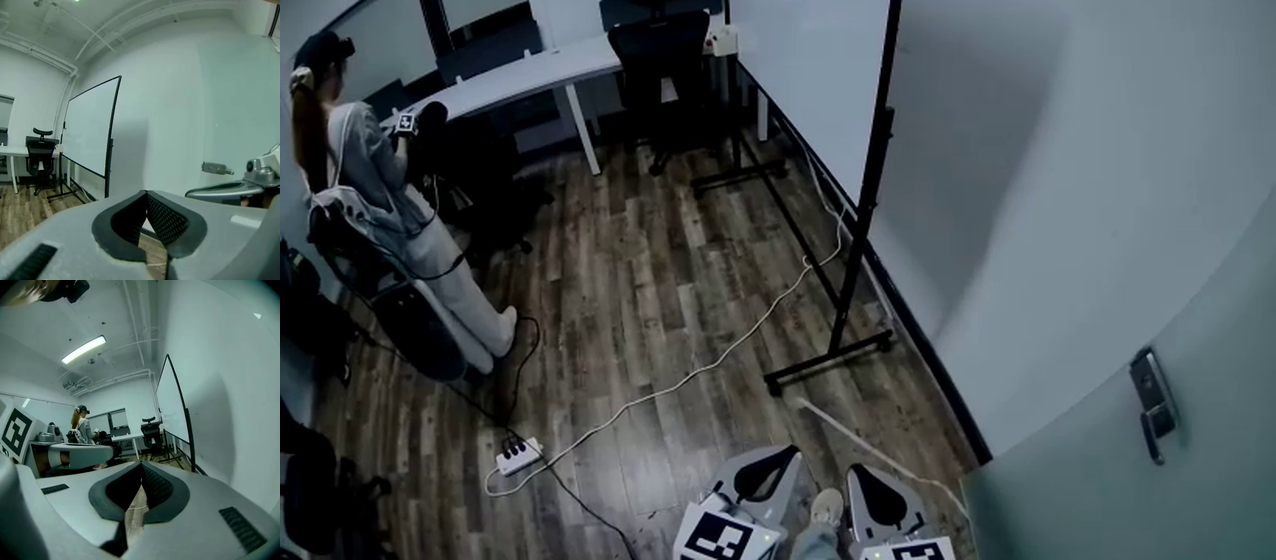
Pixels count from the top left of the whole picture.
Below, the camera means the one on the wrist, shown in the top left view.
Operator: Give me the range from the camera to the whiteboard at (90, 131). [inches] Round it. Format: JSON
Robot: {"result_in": 34}
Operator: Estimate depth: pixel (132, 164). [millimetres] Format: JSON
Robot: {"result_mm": 1087}
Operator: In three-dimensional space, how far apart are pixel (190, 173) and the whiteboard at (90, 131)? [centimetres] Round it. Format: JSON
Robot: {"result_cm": 102}
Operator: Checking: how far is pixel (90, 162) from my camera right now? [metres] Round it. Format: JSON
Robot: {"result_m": 0.83}
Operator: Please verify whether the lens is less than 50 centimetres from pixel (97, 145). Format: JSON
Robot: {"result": false}
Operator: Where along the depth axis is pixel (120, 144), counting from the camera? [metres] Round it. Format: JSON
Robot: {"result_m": 1.24}
